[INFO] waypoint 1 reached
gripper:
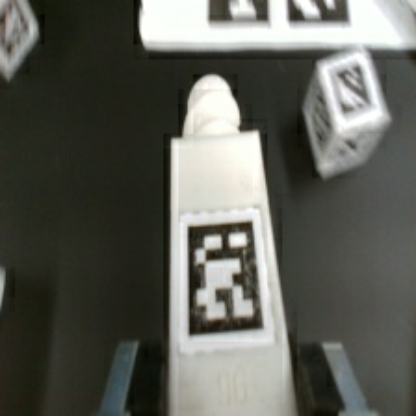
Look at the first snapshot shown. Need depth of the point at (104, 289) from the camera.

18.2 centimeters

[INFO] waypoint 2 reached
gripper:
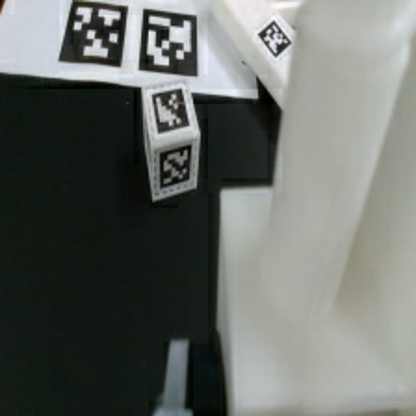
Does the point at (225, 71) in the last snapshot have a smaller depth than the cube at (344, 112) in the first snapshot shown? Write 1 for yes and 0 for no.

0

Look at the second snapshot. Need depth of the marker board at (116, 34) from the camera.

24.9 centimeters

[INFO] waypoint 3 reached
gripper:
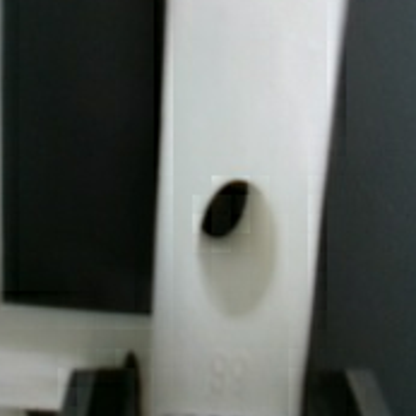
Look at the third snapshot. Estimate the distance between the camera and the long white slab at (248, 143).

7.1 centimeters

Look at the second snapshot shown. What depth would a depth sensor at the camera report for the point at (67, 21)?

24.8 centimeters

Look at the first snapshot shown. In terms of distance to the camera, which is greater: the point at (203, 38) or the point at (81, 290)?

the point at (203, 38)

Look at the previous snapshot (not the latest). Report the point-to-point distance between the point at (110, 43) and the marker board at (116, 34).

0.8 centimeters

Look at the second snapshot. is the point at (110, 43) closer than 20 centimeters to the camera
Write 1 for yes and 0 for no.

0

